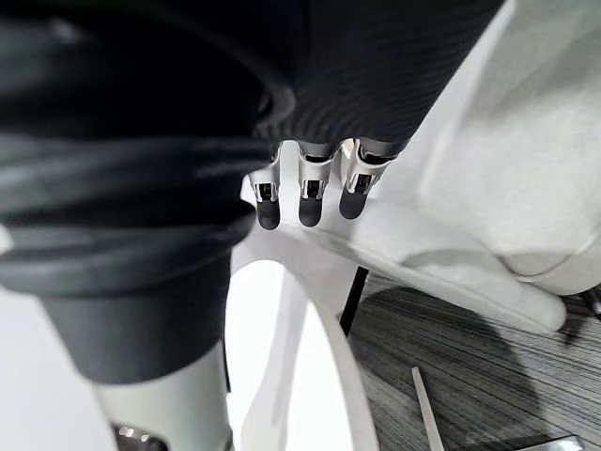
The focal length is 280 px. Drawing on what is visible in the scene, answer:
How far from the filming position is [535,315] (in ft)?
1.14

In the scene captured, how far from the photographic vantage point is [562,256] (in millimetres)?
280

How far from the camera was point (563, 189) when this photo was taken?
262 mm

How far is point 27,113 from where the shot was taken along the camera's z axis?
3.6 centimetres

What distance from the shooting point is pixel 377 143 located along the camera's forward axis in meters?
0.10

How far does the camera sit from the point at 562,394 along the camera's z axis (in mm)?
482

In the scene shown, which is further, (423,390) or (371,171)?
(423,390)

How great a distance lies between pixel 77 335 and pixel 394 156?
0.12 meters

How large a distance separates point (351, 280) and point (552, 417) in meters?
0.57

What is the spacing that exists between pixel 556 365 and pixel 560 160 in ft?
1.48

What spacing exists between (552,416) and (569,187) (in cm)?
47.1

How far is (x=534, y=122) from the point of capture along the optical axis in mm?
283

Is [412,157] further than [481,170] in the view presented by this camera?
Yes

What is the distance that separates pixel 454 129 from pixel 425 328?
55.8 centimetres

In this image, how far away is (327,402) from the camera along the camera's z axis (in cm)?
20.2

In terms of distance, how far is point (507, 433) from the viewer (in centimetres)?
52.9

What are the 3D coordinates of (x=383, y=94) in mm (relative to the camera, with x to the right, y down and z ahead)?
(21, -33, 64)

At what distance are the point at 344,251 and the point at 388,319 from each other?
2.067 ft

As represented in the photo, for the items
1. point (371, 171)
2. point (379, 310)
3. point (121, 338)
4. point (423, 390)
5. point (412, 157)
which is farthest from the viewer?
point (379, 310)

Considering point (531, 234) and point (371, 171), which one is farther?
point (531, 234)

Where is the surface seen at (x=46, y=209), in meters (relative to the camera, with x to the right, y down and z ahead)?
(-0.037, -0.004, 0.042)

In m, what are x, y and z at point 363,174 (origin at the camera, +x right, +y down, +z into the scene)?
(0.034, -0.030, 0.135)

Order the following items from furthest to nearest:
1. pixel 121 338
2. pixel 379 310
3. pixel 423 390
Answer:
1. pixel 379 310
2. pixel 423 390
3. pixel 121 338
